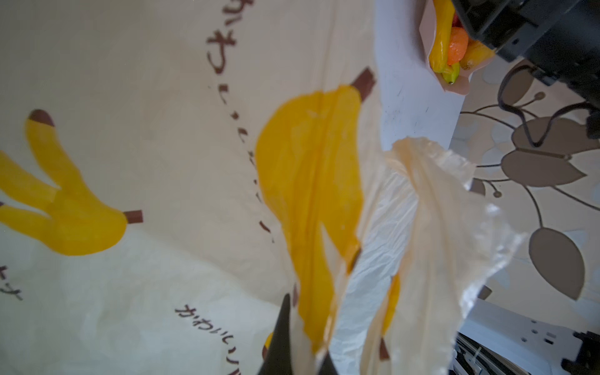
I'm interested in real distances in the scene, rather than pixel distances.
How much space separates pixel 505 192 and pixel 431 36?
47.2 centimetres

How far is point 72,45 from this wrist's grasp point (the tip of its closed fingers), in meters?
0.249

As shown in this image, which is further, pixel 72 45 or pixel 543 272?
pixel 543 272

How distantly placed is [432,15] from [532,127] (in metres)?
0.417

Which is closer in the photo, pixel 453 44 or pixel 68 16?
pixel 68 16

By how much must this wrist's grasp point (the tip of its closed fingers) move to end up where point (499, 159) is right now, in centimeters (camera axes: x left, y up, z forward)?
(-53.2, 12.0, 46.0)

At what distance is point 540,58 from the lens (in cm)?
16.3

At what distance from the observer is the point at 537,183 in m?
0.505

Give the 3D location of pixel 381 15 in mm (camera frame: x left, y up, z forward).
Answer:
(-126, 246, 320)

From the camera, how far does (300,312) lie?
0.260 feet

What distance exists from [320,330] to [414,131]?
50.3 cm

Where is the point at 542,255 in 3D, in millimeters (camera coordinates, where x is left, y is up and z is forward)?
(-598, -156, 512)

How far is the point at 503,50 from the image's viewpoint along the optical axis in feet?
0.529

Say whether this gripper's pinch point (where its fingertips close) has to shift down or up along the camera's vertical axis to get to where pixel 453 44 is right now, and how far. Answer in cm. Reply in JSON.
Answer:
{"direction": "up", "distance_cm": 26.3}

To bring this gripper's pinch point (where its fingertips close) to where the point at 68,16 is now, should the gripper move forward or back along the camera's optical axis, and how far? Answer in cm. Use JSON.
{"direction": "forward", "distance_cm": 6.6}

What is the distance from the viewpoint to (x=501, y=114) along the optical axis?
1.779 feet

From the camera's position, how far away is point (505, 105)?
53.4 centimetres

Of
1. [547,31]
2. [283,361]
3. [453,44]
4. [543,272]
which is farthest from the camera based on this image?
[543,272]

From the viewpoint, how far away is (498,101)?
21.42 inches

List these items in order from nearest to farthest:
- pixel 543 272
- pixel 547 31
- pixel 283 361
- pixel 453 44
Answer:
pixel 283 361 → pixel 547 31 → pixel 453 44 → pixel 543 272

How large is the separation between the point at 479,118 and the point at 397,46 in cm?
39.9

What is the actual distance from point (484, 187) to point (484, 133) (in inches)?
5.54

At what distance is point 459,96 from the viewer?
538 mm

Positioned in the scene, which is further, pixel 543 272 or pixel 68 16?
pixel 543 272

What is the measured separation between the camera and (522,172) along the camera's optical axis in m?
0.522

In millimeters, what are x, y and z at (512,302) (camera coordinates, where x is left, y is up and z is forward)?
(-580, -293, 566)

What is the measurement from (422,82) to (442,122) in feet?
0.510
